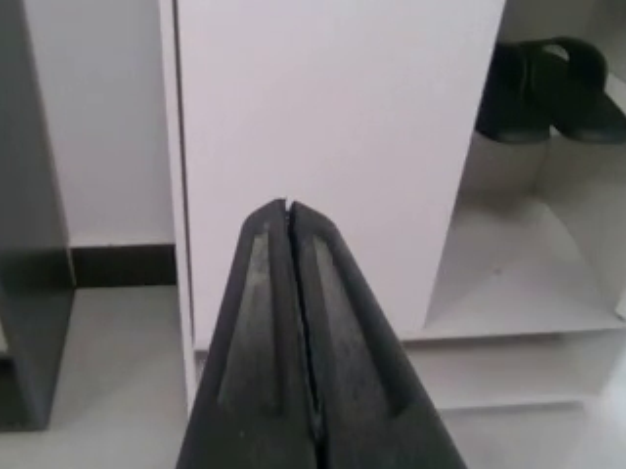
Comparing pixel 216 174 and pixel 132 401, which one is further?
pixel 132 401

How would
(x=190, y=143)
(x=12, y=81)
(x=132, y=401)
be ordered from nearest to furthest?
(x=190, y=143), (x=12, y=81), (x=132, y=401)

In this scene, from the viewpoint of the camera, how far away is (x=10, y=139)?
0.621 meters

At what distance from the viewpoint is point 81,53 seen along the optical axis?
0.723 metres

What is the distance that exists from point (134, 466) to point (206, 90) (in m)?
0.440

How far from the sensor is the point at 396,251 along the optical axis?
0.626 metres

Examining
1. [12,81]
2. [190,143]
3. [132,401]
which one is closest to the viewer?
[190,143]

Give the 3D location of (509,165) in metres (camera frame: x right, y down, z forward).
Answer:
(0.259, -0.093, 0.915)

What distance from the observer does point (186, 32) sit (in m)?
0.462

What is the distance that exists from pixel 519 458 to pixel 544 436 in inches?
1.85

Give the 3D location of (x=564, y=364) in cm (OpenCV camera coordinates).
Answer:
(29.8, 15.7, 82.1)

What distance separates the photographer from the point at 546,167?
0.918m

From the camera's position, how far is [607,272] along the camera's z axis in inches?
30.82

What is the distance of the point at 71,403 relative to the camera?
75.4 cm

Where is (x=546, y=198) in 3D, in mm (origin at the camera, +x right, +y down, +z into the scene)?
(308, -48, 918)

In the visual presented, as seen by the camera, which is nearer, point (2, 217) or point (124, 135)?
point (2, 217)

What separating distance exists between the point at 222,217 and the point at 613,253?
1.514ft

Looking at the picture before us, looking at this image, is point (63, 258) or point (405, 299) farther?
point (63, 258)

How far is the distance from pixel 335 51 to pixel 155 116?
351mm

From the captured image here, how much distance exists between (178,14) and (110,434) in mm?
494

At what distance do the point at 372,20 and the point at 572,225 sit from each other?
19.16 inches

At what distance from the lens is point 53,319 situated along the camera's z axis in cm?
77.3

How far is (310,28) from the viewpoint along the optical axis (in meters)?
0.479
